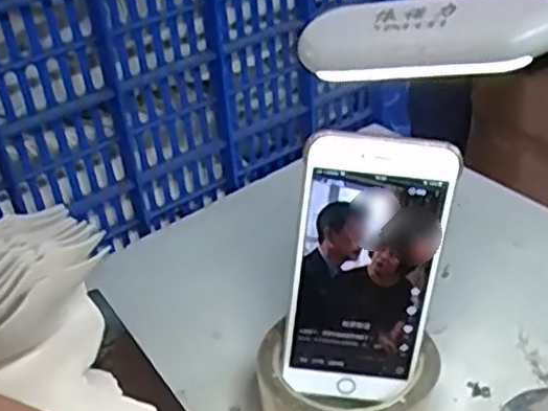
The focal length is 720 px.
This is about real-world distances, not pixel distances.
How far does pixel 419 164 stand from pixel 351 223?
0.151 ft

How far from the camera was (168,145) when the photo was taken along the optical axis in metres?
0.62

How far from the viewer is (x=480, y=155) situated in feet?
5.66

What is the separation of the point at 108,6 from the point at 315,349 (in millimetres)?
288

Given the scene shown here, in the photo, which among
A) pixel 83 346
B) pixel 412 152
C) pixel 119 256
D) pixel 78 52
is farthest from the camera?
pixel 119 256

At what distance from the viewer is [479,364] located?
1.561 ft

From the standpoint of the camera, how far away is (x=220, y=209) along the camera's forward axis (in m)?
0.64

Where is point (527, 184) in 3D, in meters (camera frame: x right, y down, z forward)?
(0.597, -0.049, 1.698)

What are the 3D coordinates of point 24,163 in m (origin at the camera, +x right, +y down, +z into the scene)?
(-0.189, -0.032, 0.548)

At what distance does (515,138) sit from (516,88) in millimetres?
121

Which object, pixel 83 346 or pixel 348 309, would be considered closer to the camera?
pixel 348 309

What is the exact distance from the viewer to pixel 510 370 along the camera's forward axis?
1.549ft

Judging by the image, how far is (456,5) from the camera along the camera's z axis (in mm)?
208

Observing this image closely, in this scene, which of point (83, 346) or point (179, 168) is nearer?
point (83, 346)

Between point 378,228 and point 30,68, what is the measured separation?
11.28 inches

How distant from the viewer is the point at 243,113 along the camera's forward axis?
2.183 feet

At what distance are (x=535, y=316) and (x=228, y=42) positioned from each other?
12.87 inches

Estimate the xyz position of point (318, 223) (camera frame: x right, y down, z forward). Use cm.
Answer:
(2.3, 0.9, 37.8)

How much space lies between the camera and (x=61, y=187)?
59.0 cm

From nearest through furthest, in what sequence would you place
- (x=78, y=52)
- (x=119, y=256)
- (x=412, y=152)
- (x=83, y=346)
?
(x=412, y=152) < (x=83, y=346) < (x=78, y=52) < (x=119, y=256)

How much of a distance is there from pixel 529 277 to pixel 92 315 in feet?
1.05

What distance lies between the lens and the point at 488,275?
54.3 cm
